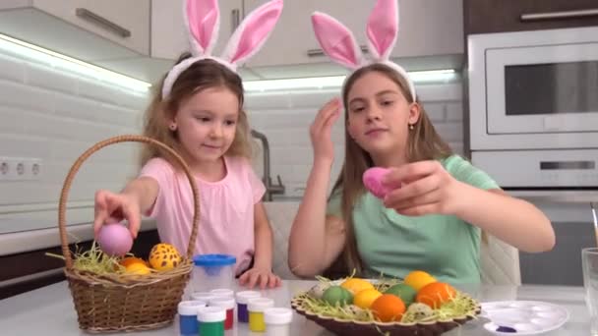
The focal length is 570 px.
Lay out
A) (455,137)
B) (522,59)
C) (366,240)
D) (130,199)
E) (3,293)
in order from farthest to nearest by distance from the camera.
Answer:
(455,137), (522,59), (366,240), (3,293), (130,199)

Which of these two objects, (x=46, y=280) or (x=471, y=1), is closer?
(x=46, y=280)

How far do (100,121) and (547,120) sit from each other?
1.85 meters

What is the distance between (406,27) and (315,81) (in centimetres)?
63

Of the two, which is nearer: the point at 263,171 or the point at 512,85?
the point at 512,85

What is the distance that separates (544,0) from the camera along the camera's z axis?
80.4 inches

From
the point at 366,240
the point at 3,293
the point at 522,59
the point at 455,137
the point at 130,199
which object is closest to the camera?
the point at 130,199

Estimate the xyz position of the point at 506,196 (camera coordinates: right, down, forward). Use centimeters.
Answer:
(38, 5, 105)

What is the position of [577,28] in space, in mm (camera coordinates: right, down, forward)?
(996, -497, 2033)

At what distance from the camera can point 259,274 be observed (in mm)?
1078

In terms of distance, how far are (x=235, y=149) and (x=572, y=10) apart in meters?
1.33

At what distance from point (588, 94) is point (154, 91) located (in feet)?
5.00

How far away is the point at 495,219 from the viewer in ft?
3.34

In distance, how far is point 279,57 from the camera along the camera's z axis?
2492 millimetres

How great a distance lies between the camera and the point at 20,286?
115 cm

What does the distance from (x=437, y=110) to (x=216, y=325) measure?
2187mm

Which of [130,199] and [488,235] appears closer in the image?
[130,199]

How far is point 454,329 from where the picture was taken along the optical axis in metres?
0.74

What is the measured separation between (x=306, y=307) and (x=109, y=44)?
1.70 m

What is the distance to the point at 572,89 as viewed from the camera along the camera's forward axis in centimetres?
206

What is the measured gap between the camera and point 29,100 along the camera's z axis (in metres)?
2.12

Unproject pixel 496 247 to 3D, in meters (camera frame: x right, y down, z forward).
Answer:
(0.49, 0.20, 1.43)

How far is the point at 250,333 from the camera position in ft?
2.41
